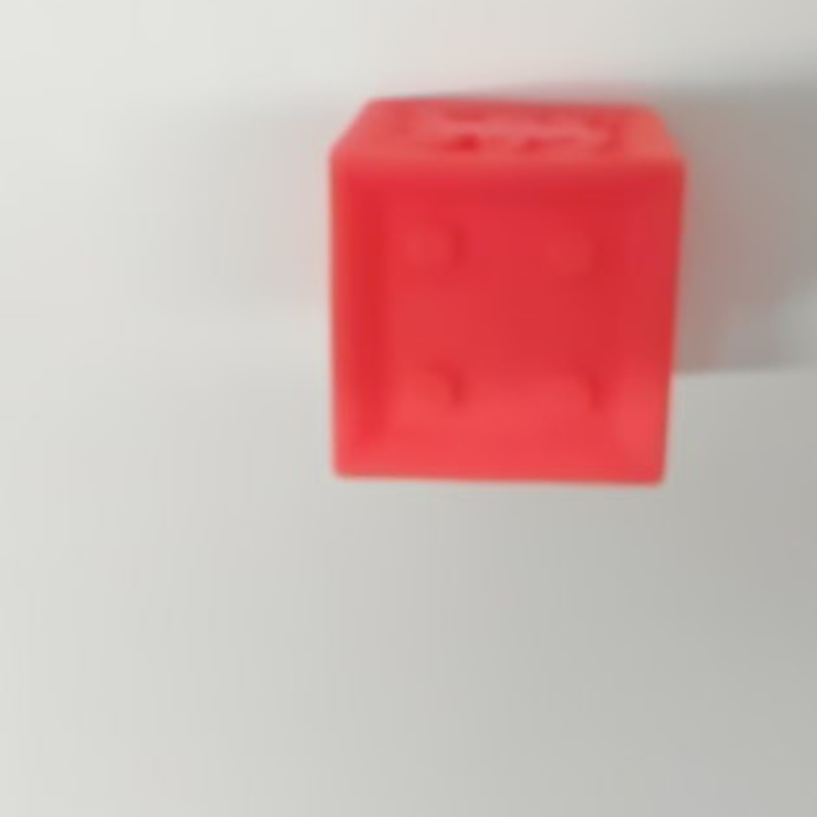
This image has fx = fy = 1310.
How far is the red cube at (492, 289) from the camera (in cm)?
20.4
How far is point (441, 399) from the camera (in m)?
0.209
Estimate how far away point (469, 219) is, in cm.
20.0
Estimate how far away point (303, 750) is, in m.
0.286
